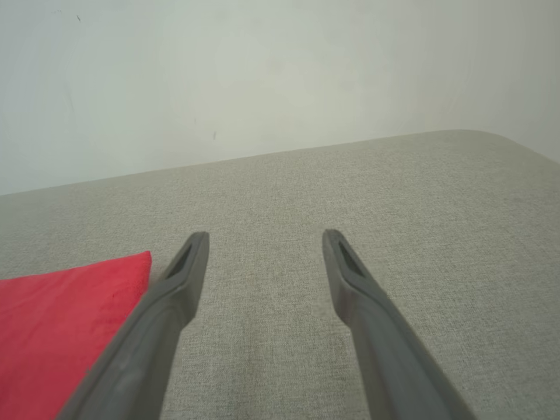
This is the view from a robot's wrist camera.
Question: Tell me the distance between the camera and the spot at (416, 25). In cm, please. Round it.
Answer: 52 cm

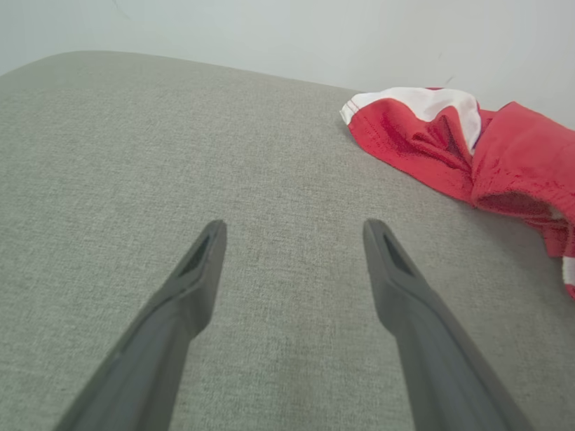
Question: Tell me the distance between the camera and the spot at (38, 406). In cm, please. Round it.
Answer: 14 cm

